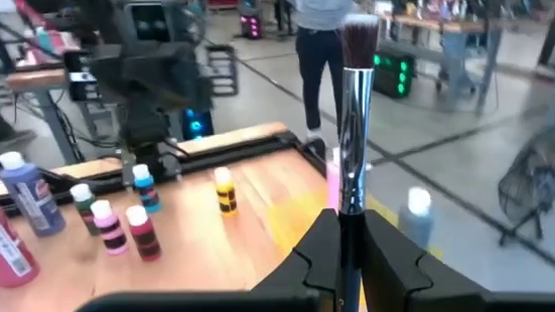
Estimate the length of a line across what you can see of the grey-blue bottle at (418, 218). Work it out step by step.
True size ≈ 4.5 cm
Endpoints: (398, 217), (433, 219)
Size in pixels = √((433 − 398)² + (219 − 217)²) = 35 px
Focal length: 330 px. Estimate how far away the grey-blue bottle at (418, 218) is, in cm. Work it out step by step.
Depth = focal length × true size / size in pixels = 330 × 4.5 / 35 = 42.4 cm
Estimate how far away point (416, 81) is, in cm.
408.4
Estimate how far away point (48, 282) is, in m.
0.522
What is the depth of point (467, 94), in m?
3.714
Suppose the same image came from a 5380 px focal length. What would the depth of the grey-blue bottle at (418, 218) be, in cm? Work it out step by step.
Depth = focal length × true size / size in pixels = 5380 × 4.5 / 35 = 691.7 cm
